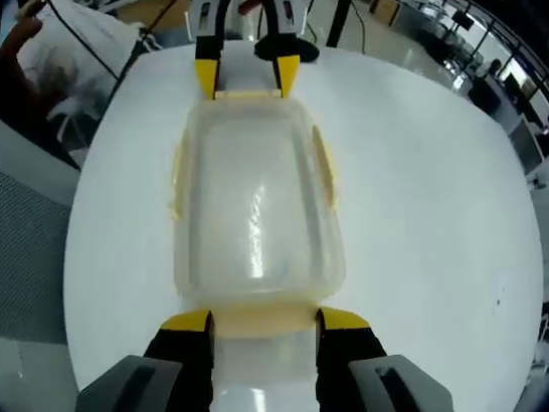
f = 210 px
- the spot at pixel 259,264 range from camera: 141 mm
- the spot at pixel 418,266 compared to the spot at pixel 186,230, nearer: The spot at pixel 186,230
- depth to the spot at pixel 286,93: 188 mm
- farther from lens, the spot at pixel 287,317 or the spot at pixel 182,248: The spot at pixel 182,248
- the spot at pixel 348,282 distance to camera: 172 mm
